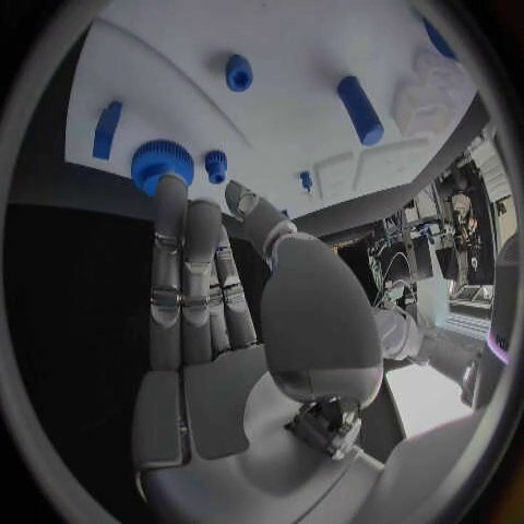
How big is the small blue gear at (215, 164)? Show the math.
Actual size ≈ 2.6 cm
Opposite edges: (215, 150), (215, 183)
Size in the image = 183 - 150 = 33 px
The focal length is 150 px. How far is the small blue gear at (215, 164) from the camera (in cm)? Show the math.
Distance from the camera = focal length · actual size / size in the image = 150 · 2.6 / 33 = 11.8 cm
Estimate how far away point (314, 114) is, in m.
0.09
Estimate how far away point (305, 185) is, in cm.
18.0
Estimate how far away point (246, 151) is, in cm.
12.9
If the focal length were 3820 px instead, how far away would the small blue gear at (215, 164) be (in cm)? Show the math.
Distance from the camera = focal length · actual size / size in the image = 3820 · 2.6 / 33 = 301.0 cm
